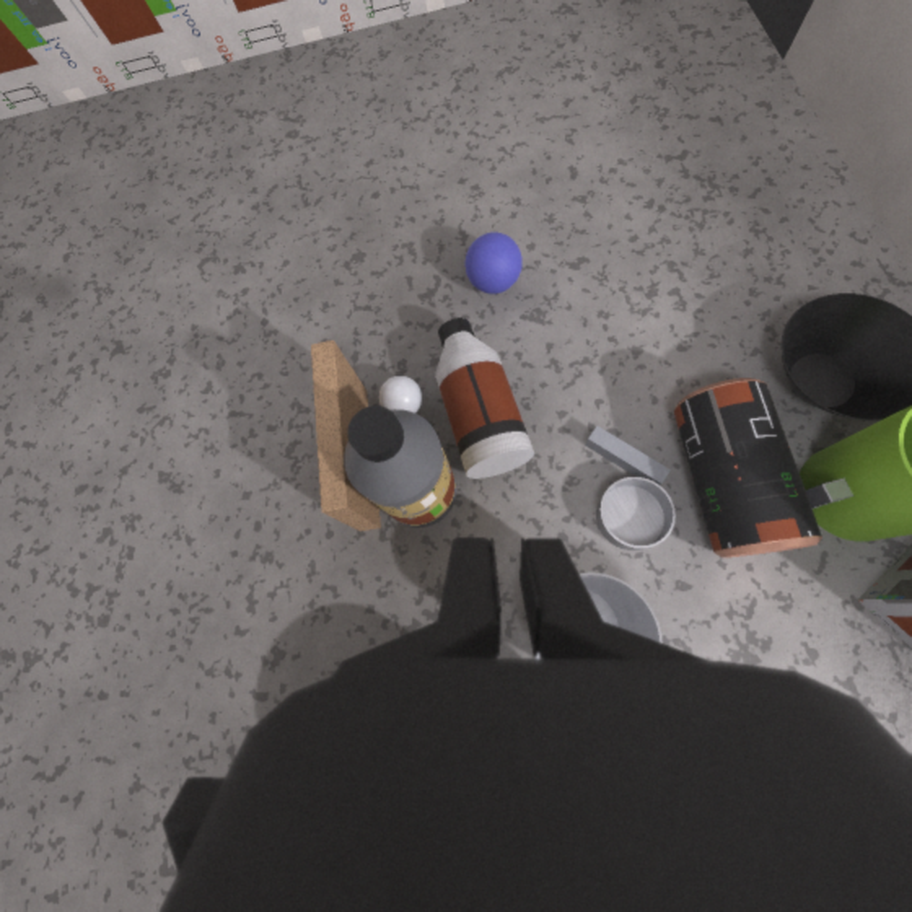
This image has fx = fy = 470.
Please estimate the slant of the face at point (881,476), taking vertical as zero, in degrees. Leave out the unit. 0
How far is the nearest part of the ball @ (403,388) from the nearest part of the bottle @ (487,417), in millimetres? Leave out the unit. 17
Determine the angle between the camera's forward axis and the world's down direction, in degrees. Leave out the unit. 18
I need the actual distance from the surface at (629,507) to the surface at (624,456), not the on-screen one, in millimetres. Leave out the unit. 41
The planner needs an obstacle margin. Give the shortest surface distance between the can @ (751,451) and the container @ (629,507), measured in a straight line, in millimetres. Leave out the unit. 19
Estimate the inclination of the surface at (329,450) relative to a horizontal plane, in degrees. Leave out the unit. 0
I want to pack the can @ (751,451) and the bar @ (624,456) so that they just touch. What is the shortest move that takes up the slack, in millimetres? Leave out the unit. 13
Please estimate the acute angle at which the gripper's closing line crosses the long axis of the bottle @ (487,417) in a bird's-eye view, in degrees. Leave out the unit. 73
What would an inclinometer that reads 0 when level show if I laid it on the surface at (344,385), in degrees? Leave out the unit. 89
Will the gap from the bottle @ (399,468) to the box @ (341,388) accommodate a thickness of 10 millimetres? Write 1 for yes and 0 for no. 0
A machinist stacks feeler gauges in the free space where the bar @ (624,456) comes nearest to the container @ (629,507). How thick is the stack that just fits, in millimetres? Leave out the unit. 5
